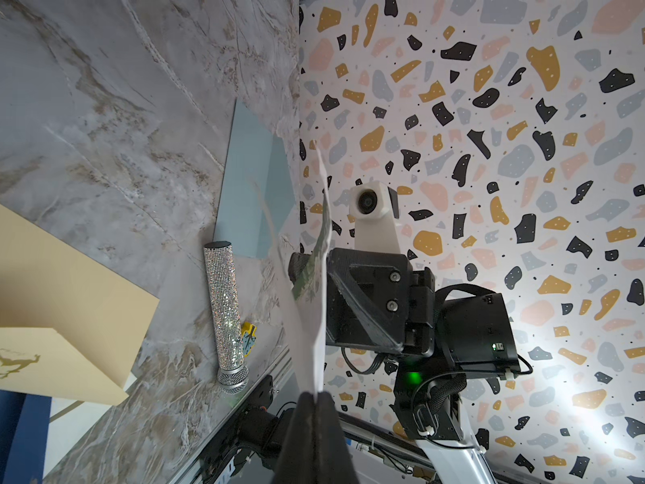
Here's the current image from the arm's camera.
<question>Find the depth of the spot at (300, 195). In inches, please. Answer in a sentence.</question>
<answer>The z-distance from the camera to the spot at (300, 195) is 27.0 in.</answer>
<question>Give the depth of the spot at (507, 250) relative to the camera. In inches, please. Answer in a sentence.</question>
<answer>The camera is separated from the spot at (507, 250) by 22.7 in.</answer>
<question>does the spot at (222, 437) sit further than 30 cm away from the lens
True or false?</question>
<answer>true</answer>
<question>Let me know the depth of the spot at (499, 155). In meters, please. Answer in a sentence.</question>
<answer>The spot at (499, 155) lies at roughly 0.542 m from the camera.</answer>
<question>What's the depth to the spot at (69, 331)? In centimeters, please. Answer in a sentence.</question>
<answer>The distance from the camera to the spot at (69, 331) is 24.2 cm.</answer>
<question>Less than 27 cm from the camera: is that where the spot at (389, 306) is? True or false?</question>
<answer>true</answer>
